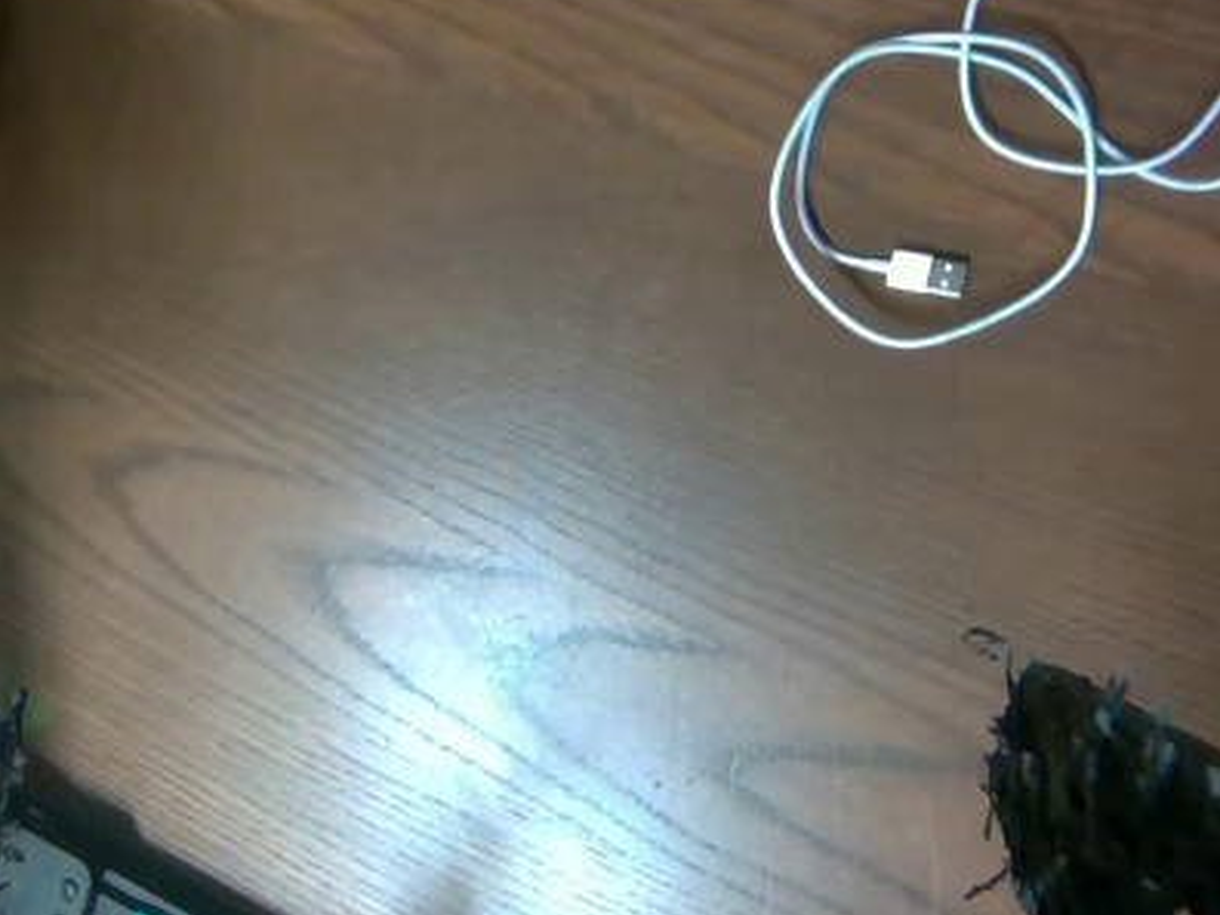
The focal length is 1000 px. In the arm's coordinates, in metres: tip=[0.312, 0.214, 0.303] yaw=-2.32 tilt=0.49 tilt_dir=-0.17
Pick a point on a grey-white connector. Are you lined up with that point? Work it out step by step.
Grey-white connector: at (925, 272)
Where the gripper would land: (700, 478)
Offset right in the image ~ 0.080 m
Offset up in the image ~ 0.078 m
Image right, in the arm's axes = (cos(yaw), sin(yaw)) = (cos(-2.32), sin(-2.32)) = (-0.681, -0.732)
Image up, in the arm's axes = (-sin(yaw), cos(yaw)) = (0.732, -0.681)
Move = offset right * image right + offset up * image up = 0.080 * (-0.681, -0.732) + 0.078 * (0.732, -0.681) = (0.003, -0.112) m
Goal = tip + move = (0.312, 0.214) + (0.003, -0.112) = (0.315, 0.102) m
Distance to move = sqrt(0.003**2 + (-0.112)**2) = 0.112 m
Lined up (within 0.02 m)? 0.112 >= 0.02, so no
